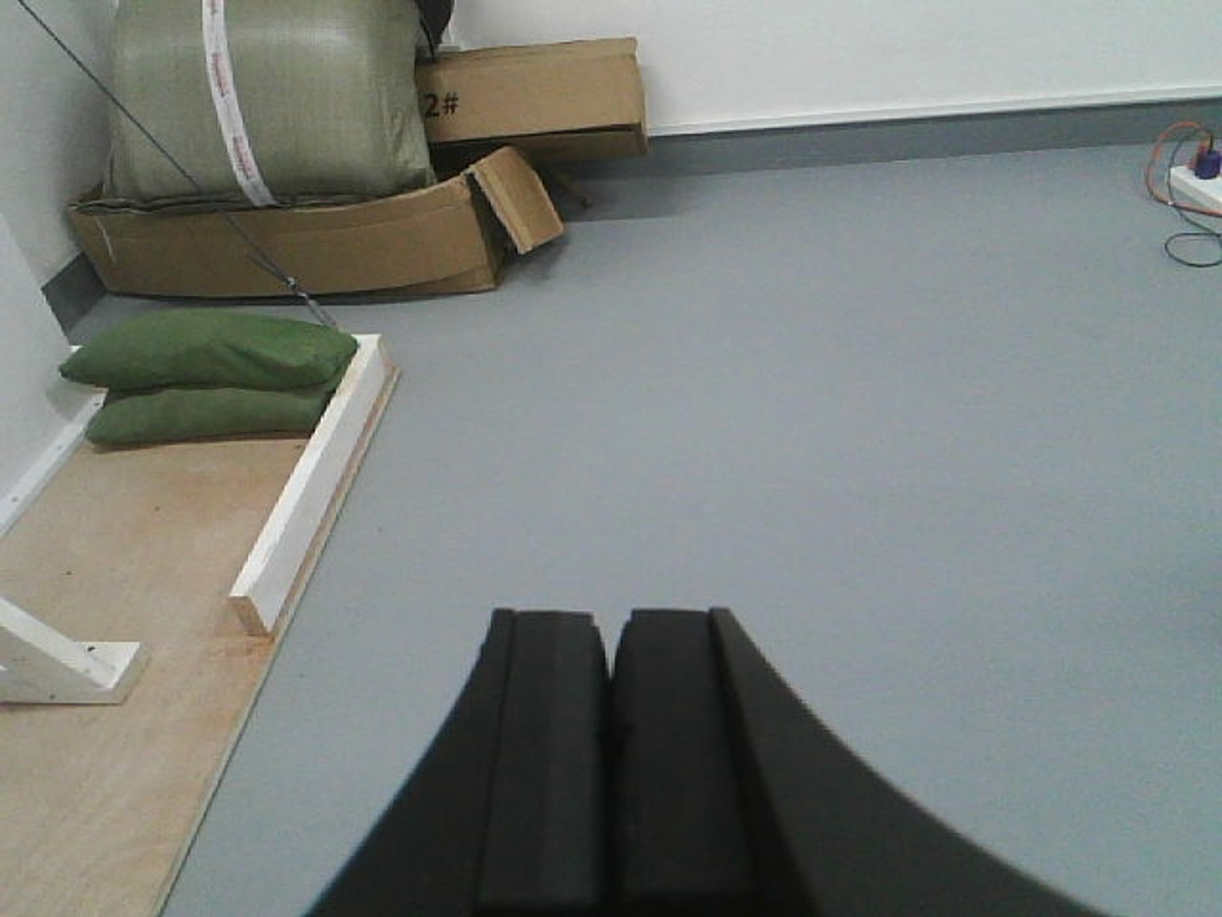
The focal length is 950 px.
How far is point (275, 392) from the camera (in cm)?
165.9
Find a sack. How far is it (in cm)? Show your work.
Pixel: (325, 67)
Endpoints: (125, 103), (417, 103)
Apparent span = 417 - 125 = 292 px
True span ≈ 56.0 cm
Distance from the camera = focal length · true span / apparent span = 950 · 56.0 / 292 = 182.2 cm
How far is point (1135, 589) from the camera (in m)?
1.268
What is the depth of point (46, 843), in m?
1.108
